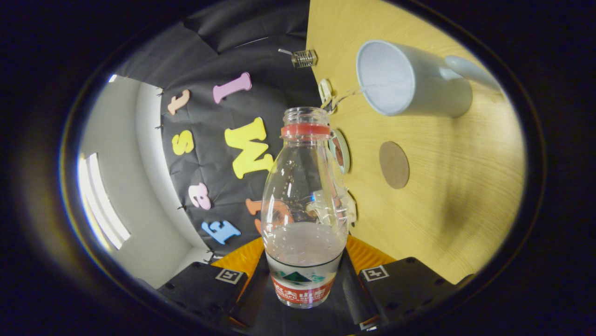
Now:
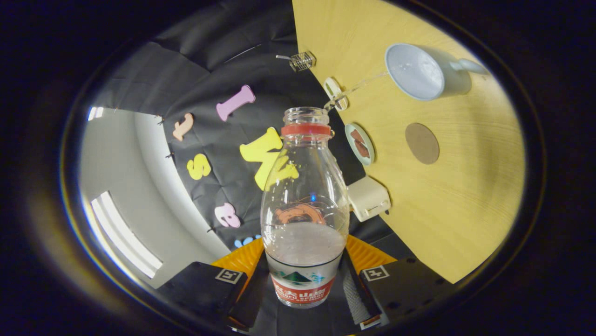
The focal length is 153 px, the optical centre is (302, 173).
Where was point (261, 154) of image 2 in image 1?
[244, 141]
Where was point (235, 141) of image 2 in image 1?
[222, 124]
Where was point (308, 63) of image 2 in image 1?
[309, 61]
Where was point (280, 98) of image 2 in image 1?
[274, 91]
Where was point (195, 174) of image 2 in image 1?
[178, 149]
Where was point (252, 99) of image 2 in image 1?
[248, 86]
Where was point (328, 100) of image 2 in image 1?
[320, 101]
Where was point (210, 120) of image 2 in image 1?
[204, 100]
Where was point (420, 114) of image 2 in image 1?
[398, 133]
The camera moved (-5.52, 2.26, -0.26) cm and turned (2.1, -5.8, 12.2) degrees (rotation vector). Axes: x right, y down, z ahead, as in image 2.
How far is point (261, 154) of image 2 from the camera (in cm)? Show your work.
Match in image 1: (244, 141)
Lens distortion: too large to triangulate
Depth ≈ 89.2 cm
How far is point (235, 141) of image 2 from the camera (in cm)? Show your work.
Match in image 1: (222, 124)
Lens distortion: too large to triangulate
Depth ≈ 89.7 cm
